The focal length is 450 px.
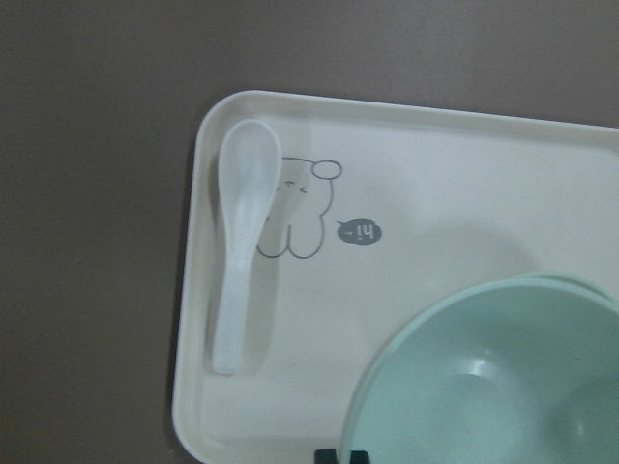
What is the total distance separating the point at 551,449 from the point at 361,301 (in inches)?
4.91

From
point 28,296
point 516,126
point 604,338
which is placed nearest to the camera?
point 604,338

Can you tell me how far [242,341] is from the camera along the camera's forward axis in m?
0.26

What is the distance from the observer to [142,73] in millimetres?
270

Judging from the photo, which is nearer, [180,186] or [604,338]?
[604,338]

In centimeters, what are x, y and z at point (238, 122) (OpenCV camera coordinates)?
(-4.3, -6.8, 27.3)

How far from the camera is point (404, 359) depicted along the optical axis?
0.20 metres

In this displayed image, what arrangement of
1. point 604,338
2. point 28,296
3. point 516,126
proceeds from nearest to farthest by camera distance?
1. point 604,338
2. point 28,296
3. point 516,126

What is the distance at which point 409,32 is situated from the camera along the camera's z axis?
0.969ft

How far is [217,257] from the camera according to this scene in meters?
0.27

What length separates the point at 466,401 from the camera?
205 mm

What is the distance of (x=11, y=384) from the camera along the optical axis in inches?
9.97

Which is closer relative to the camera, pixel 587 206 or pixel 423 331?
pixel 423 331

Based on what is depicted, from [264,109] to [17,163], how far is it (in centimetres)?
14.6

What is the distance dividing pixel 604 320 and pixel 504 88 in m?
0.18

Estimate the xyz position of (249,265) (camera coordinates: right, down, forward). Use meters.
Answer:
(-0.035, 0.018, 0.258)

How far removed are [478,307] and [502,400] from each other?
0.05 metres

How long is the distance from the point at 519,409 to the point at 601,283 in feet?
0.49

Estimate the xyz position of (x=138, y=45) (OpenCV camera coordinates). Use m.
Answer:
(-0.103, -0.114, 0.271)

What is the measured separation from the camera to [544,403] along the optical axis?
7.96 inches

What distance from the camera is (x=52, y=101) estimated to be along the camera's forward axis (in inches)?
10.34

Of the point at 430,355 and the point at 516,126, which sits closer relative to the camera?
the point at 430,355

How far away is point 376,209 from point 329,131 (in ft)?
0.19
